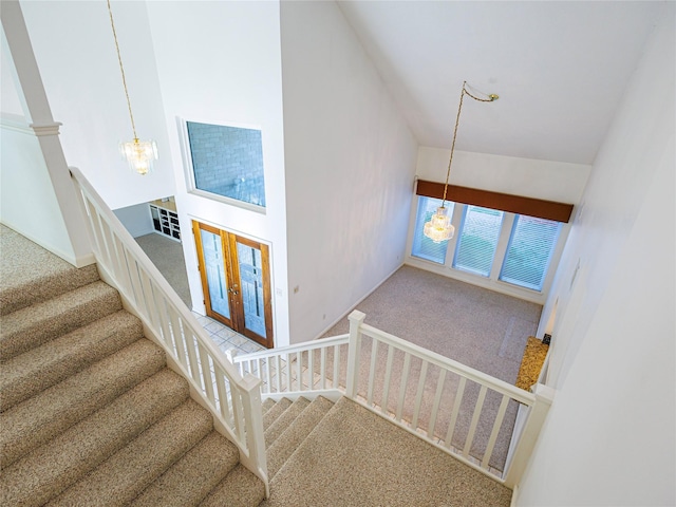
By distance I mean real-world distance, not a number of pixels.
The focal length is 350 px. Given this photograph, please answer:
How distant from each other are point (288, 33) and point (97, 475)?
12.6 feet

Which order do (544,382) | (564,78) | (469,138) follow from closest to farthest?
(544,382) → (564,78) → (469,138)

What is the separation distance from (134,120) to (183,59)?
1.13 metres

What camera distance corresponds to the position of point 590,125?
4.42 m

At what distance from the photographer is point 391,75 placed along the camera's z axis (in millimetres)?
4906

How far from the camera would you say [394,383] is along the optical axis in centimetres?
468

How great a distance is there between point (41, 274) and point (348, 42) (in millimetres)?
3907

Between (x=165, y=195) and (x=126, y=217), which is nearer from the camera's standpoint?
(x=165, y=195)

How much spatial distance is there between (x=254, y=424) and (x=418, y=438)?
4.57ft

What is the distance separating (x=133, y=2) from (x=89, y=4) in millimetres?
464

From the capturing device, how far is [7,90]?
3877mm

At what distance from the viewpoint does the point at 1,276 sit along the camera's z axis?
228cm

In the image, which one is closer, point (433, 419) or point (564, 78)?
point (433, 419)

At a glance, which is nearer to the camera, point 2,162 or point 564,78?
point 2,162

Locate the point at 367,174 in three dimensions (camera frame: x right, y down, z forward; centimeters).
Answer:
(46, -124, 556)

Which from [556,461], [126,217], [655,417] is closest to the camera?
[655,417]

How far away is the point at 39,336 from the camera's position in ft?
6.95

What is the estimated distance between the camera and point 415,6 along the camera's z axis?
11.5 feet

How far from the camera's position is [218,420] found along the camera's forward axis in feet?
7.63

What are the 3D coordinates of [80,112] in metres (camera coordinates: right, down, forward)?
(-3.10, -1.70, 4.24)

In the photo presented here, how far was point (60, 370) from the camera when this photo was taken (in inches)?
81.1

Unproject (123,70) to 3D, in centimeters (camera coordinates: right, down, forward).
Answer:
(-264, -225, 433)

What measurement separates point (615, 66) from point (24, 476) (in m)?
5.32
